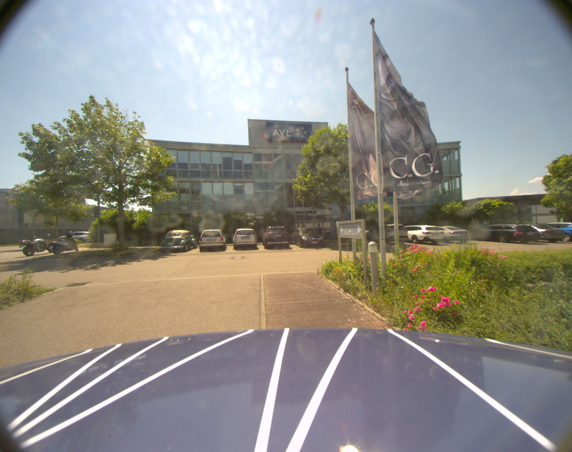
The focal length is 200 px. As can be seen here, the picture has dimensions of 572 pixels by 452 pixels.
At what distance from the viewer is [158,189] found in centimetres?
1413

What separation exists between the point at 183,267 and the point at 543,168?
31.1 m

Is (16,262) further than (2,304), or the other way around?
(16,262)

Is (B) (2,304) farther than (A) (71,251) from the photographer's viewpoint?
No

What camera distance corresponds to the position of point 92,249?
16.2 metres

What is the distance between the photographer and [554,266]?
6286mm

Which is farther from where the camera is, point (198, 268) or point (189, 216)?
point (189, 216)

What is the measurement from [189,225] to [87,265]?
393 inches

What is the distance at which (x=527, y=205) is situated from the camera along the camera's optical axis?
34.1 metres

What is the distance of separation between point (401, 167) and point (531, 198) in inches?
1852

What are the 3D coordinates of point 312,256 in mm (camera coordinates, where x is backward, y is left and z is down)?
(-11583, -1471, 1630)

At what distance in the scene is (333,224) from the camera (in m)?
25.8

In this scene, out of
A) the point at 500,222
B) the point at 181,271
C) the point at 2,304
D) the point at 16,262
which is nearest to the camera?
the point at 2,304

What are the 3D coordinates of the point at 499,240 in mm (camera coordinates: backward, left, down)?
(-16452, -17409, 959)

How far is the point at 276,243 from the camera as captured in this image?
1417 cm

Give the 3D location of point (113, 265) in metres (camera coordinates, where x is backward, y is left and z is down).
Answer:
(-9.63, 8.32, 1.79)

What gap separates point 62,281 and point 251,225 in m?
13.2

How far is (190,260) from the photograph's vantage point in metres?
11.0

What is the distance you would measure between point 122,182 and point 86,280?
9.86m

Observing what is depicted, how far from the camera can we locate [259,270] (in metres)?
8.26

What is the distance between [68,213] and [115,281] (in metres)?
20.3

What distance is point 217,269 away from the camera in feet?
28.0

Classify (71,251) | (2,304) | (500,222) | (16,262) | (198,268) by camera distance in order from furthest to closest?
1. (500,222)
2. (71,251)
3. (16,262)
4. (198,268)
5. (2,304)
